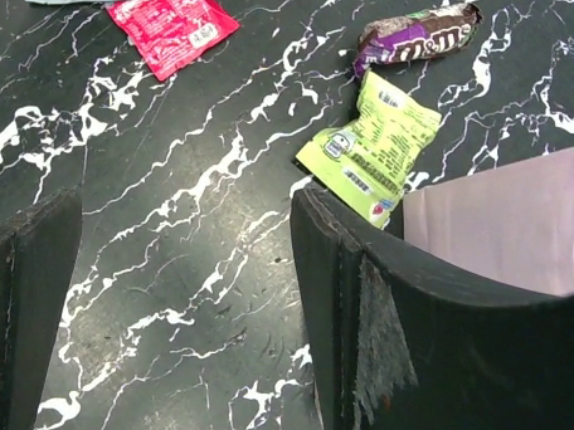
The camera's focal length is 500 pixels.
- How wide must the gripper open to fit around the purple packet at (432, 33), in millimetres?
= 36
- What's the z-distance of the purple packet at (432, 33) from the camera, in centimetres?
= 38.6
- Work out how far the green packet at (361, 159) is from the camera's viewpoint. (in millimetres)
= 384
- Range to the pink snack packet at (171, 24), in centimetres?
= 41.0
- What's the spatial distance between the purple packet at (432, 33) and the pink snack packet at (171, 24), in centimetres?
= 20.8
